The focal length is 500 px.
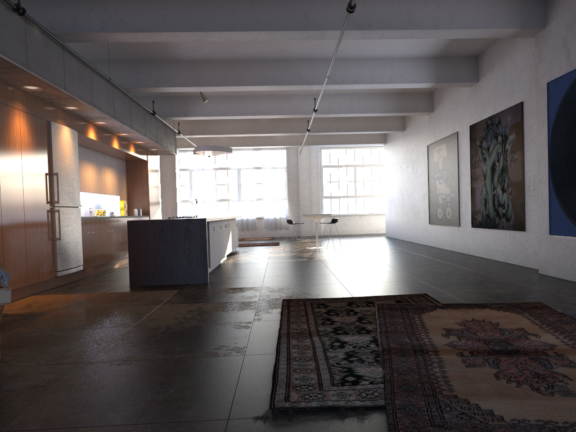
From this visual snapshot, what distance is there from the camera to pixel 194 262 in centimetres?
732

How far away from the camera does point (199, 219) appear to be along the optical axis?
288 inches

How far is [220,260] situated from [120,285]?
312 centimetres

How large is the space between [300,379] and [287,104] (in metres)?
10.4

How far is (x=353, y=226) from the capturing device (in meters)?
21.4

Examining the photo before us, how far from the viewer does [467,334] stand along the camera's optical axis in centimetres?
381

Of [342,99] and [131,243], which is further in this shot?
[342,99]

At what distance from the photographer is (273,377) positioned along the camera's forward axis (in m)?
2.96

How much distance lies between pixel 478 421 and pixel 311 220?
19.0 meters

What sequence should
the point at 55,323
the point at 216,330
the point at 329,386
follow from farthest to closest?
the point at 55,323
the point at 216,330
the point at 329,386

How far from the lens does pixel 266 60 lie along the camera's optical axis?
31.5 feet

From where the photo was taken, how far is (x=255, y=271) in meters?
8.70

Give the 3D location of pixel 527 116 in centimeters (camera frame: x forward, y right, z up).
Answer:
(796, 349, 176)

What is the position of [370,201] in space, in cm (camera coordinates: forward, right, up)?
(2158, 265, 109)

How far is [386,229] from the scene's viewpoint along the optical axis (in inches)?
741

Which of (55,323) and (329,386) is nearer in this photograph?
(329,386)

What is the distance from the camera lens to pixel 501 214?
9.01 m

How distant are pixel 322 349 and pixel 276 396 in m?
0.96

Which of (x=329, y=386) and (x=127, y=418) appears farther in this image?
(x=329, y=386)

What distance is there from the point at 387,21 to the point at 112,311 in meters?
5.12

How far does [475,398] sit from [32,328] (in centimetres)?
399

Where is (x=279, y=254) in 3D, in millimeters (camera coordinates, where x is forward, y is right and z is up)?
(12116, -727, -672)

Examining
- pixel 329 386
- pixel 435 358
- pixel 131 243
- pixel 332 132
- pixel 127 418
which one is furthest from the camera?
pixel 332 132
